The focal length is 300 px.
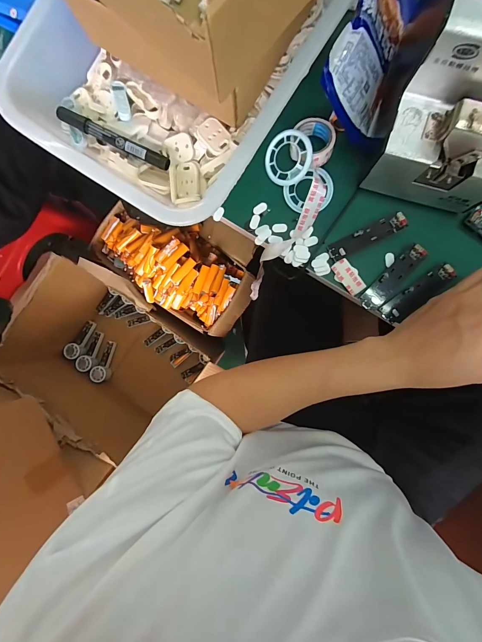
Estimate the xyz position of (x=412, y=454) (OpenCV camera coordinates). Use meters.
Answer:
(0.283, 0.220, 0.484)

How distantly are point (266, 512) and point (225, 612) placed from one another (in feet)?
0.238

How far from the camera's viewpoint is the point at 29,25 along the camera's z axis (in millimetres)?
294

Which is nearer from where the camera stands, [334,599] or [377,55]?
[334,599]

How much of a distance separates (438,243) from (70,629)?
0.442 m

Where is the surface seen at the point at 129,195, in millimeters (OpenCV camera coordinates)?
(-112, -126, 297)

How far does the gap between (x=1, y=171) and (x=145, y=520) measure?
0.722 m

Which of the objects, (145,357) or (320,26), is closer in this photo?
(320,26)

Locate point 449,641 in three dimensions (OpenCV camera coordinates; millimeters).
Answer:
(126, 193, 176)

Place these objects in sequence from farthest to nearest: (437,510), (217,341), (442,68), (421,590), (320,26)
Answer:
(217,341) → (437,510) → (320,26) → (442,68) → (421,590)

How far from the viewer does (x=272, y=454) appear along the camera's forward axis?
14.22 inches

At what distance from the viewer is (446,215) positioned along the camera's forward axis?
354 millimetres

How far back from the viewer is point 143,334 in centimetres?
108.9

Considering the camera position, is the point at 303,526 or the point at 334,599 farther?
the point at 303,526

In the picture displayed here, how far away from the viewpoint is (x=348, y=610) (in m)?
0.168

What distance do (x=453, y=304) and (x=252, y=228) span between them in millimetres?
228

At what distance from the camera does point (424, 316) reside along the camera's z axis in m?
0.292

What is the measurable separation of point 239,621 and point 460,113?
39.7 cm

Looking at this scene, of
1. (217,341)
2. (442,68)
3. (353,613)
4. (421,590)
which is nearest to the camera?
(353,613)

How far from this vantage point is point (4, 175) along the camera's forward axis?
1.966 feet

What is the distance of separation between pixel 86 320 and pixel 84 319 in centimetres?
1.1

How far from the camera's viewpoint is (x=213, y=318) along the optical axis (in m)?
0.777

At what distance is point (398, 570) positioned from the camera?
0.210 meters
